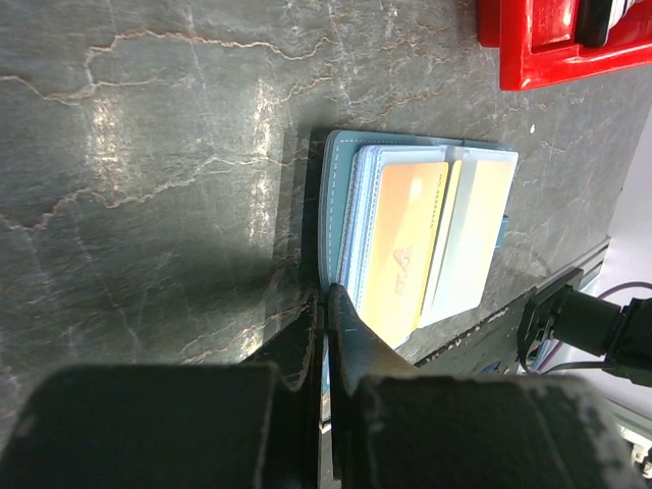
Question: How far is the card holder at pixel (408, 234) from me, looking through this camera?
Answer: approximately 17.2 cm

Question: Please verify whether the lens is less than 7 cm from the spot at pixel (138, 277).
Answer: no

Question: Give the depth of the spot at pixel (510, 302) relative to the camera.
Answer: approximately 36.9 cm

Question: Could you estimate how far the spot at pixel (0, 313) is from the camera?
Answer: approximately 8.7 cm

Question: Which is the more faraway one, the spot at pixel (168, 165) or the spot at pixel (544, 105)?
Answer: the spot at pixel (544, 105)

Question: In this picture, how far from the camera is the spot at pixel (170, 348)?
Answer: approximately 12.1 cm

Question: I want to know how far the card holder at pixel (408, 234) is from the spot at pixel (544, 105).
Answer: approximately 18.2 cm

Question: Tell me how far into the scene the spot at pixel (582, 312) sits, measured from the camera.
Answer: approximately 43.4 cm

